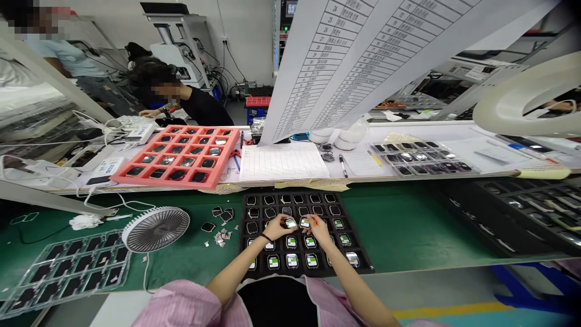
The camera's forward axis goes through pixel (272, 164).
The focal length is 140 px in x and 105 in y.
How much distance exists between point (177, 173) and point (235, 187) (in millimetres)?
190

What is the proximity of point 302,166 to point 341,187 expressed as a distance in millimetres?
192

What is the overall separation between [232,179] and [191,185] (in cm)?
11.9

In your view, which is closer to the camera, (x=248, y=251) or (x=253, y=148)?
(x=248, y=251)

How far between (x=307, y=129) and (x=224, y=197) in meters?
0.631

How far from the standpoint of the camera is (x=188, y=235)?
56.9 centimetres

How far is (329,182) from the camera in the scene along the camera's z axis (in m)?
0.507

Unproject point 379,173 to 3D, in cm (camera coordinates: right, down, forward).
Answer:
(36.7, 4.2, 49.5)

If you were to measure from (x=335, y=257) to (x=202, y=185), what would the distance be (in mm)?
444

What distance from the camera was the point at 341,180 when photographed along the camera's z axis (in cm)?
49.2

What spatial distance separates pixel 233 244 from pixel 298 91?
0.665 metres

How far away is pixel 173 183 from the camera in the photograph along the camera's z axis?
1.426 ft

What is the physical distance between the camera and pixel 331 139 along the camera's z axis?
1.989 feet

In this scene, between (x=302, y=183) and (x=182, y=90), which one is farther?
(x=182, y=90)

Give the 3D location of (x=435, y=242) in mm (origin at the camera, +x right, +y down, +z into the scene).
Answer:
(649, 412, 571)

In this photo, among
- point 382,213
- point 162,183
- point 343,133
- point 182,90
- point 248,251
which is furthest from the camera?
point 182,90

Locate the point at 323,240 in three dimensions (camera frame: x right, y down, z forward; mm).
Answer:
(150, 289, 417)

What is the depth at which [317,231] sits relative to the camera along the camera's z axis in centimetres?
43.9

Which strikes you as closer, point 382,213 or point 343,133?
point 343,133

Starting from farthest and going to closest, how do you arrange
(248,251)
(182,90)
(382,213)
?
(182,90), (382,213), (248,251)

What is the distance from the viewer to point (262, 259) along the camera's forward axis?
18.93 inches

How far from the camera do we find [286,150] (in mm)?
571

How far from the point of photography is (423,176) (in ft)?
1.627
